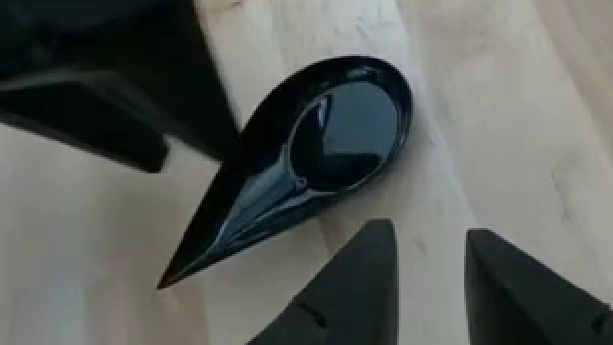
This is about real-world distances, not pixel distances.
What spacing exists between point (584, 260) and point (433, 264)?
4.3 cm

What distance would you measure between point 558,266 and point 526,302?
0.111m

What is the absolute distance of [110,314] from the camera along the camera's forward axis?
0.733 ft

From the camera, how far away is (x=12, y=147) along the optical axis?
0.878 ft

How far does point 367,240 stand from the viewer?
0.097 m

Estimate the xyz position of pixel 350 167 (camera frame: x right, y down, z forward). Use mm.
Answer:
(14, -2, 201)

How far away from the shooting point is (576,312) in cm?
7.2

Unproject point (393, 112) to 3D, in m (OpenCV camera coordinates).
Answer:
(0.028, -0.019, 0.204)

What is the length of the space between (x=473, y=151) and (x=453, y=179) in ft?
0.036

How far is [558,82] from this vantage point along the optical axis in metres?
0.195

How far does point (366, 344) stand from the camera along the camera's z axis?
6.7 centimetres

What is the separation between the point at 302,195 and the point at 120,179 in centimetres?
7.9

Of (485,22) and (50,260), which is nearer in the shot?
(485,22)

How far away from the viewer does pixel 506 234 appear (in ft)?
0.603

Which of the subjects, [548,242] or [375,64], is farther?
[375,64]

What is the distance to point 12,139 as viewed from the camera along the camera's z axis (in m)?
0.269

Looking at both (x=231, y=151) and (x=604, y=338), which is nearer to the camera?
(x=604, y=338)
